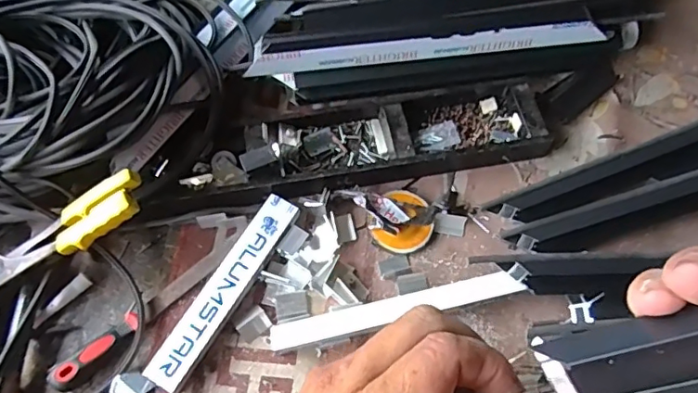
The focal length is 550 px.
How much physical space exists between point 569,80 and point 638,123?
10.6cm

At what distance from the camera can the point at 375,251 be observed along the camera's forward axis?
2.176ft

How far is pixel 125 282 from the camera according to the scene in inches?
25.23

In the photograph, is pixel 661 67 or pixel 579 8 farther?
pixel 661 67

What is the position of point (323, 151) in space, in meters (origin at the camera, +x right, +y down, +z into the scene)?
(-0.033, -0.058, 0.715)

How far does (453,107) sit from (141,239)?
0.43 m

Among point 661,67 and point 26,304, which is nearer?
point 26,304

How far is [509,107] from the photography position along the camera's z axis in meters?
0.72

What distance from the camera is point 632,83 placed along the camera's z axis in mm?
757

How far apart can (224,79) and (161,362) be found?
1.132 ft

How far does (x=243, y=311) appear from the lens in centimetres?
62.4

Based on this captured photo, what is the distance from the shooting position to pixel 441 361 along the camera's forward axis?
0.20 meters

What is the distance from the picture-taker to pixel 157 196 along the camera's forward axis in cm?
67.1

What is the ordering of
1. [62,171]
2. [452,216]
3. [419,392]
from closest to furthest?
[419,392] < [62,171] < [452,216]

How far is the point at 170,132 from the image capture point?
0.65m

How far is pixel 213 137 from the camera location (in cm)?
68.3

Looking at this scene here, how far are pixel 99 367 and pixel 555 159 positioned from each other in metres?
0.59

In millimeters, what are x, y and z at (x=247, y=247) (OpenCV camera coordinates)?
(-117, 58, 633)

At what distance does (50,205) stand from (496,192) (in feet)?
1.72

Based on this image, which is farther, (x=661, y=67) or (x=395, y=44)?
(x=661, y=67)

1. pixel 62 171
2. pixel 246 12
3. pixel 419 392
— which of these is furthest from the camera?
pixel 246 12

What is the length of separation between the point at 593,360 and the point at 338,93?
23.38 inches

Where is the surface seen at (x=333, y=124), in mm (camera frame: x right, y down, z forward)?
(-20, -95, 726)
